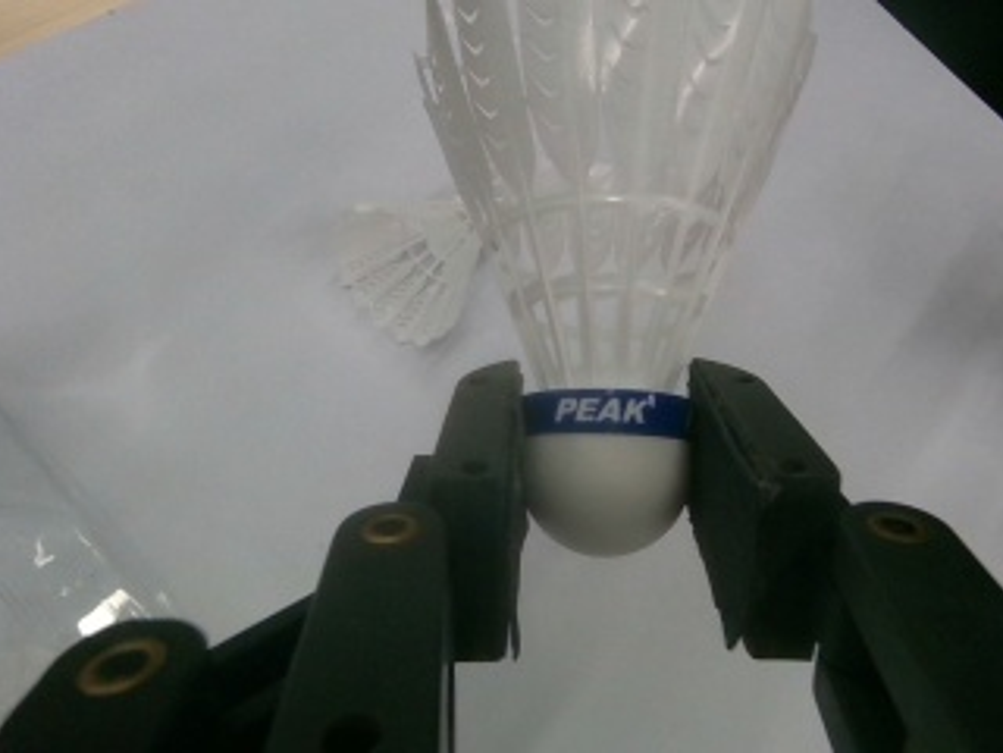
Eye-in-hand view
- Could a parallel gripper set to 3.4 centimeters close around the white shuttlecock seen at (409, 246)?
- no
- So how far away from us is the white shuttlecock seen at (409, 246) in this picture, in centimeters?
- ~31.4 centimeters
